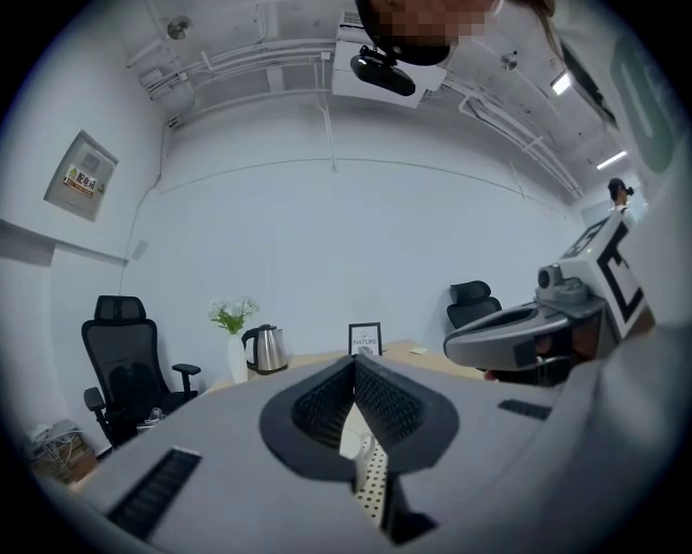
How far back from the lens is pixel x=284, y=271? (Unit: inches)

38.4 in.

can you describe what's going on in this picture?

a fisheye view past a gripper's dark textured fingers shows a white-walled room with a table along the wall, office chairs, and part of a person at the top edge.

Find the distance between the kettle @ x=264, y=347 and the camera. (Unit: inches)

26.8 in.

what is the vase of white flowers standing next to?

a silver and black kettle

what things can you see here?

a kettle, a vase of flowers, a framed sign, two black office chairs, a table, a wall panel, ceiling pipes and lights, and gripper parts.

